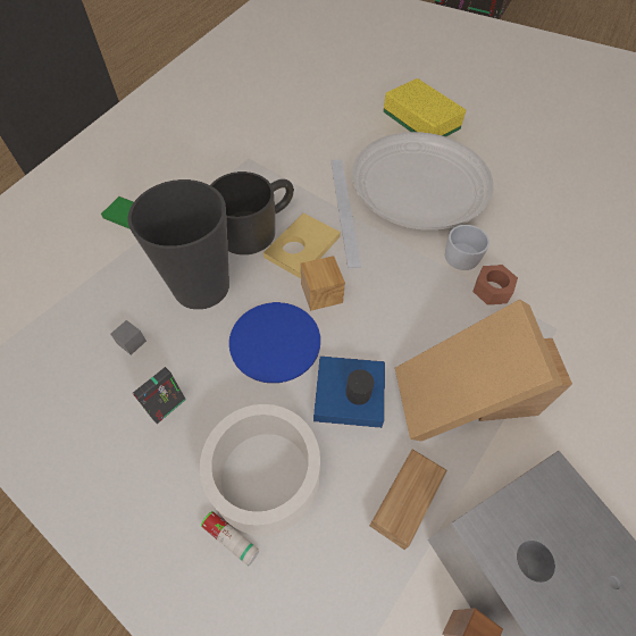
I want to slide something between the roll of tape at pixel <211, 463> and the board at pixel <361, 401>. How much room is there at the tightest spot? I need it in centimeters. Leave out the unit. 2
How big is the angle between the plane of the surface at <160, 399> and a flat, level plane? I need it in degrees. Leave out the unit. 90
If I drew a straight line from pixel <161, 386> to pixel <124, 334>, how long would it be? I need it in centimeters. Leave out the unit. 9
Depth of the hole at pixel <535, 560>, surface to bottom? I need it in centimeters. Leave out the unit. 5
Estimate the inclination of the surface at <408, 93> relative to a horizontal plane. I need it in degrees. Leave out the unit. 0
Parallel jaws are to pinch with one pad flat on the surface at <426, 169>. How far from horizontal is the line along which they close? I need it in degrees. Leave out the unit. 90
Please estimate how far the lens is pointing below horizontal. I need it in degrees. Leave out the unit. 57
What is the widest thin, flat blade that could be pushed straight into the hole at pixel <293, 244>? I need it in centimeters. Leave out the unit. 3
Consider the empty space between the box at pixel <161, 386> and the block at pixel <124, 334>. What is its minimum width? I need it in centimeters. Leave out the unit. 7
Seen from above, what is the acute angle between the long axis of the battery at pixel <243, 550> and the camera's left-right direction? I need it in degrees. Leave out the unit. 35
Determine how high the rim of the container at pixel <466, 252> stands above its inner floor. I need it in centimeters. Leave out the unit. 3
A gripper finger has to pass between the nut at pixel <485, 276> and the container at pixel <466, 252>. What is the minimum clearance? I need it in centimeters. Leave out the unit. 1
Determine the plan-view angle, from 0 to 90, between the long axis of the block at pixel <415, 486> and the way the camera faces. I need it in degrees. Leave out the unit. 32
